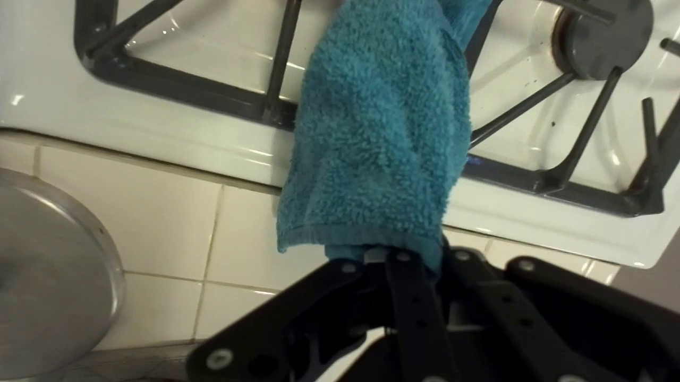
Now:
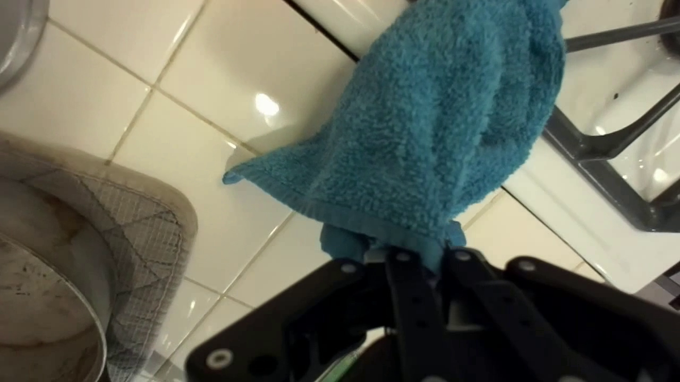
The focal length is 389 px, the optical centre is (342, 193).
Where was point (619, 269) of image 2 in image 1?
[626, 252]
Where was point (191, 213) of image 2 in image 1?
hidden
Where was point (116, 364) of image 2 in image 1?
out of view
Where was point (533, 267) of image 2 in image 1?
on the gripper
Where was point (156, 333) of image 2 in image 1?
out of view
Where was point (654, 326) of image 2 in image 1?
on the gripper
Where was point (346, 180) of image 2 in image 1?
moved
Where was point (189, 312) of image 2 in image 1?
out of view
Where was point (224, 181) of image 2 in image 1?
hidden
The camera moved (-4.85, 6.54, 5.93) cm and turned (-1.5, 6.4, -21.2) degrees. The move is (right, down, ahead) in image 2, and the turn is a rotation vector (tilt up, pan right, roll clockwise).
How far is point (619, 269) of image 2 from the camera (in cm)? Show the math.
Same point in image 1: (626, 252)
Lens distortion: small
Without the rotation = (626, 252) rotated by (1.5, -6.4, 21.2) degrees = (529, 322)
Shift in x = 529 - 619 = -90 px
Pixels from centre = 529 - 342 = 187 px
Depth = (focal length · move right - pixels from centre · move ahead) / shift = (389 · (-4.85) - 187 · 5.93) / (-90) = (-1886.65 - 1108.91) / (-90) = -2995.56 / (-90) = 33.3 cm
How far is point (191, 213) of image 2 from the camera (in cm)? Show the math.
Same point in image 1: hidden, so can't triangulate
Depth ≈ 25.4 cm
